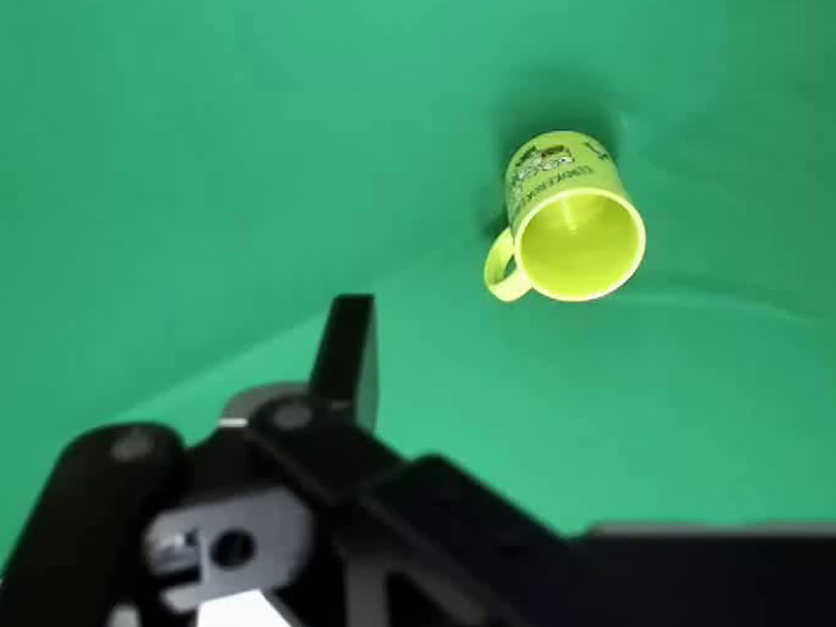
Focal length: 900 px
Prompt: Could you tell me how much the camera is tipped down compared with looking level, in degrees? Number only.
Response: 56

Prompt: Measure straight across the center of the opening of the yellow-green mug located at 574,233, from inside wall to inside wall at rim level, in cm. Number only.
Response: 8.4

